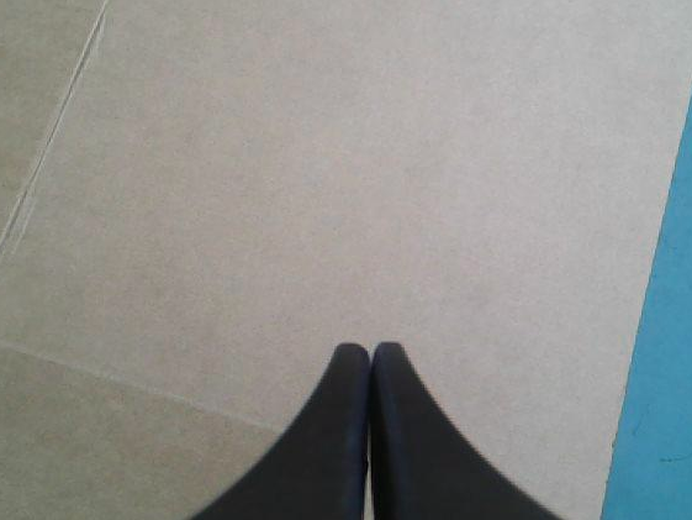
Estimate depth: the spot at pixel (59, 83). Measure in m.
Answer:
0.292m
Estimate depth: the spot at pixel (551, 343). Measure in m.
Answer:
0.275m
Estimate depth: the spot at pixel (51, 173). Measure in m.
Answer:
0.286m
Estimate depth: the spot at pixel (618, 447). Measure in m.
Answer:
0.269m
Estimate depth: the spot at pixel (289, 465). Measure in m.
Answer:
0.079m
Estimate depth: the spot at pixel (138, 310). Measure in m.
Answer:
0.277m
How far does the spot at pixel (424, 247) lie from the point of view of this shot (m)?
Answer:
0.281m
